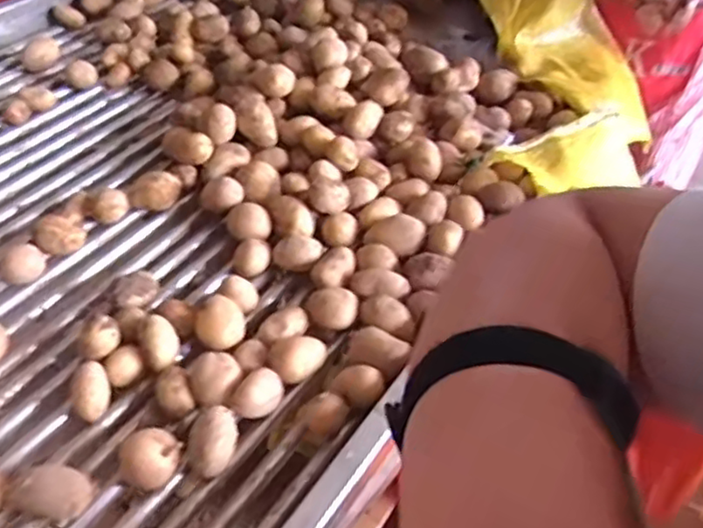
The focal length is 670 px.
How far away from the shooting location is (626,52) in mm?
1144

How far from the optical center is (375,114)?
970mm

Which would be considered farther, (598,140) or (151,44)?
(151,44)

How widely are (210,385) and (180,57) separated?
619mm

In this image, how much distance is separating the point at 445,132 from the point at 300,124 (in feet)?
0.692

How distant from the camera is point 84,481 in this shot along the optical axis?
2.021 ft

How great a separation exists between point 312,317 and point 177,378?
17.3cm

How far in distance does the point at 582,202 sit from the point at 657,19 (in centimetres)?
91.7

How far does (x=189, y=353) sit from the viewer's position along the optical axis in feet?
2.502

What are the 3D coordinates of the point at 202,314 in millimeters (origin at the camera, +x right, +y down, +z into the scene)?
(-170, 57, 750)

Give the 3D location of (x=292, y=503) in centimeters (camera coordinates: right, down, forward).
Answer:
(-5.9, 22.8, 65.3)

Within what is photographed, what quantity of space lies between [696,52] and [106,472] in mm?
1063

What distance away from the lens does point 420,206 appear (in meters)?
0.906

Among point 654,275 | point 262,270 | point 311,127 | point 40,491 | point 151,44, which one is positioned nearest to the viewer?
point 654,275

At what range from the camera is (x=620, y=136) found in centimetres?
102.7

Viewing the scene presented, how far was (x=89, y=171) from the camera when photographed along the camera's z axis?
942 millimetres

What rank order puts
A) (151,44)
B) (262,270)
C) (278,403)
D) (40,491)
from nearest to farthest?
(40,491) → (278,403) → (262,270) → (151,44)

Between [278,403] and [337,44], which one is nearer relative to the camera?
[278,403]

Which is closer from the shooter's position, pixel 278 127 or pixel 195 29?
pixel 278 127

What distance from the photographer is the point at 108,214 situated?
0.866m

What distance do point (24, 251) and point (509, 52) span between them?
2.680 feet

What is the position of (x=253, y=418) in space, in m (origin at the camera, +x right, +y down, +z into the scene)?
(-0.101, 0.156, 0.683)

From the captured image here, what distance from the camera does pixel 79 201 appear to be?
2.849ft
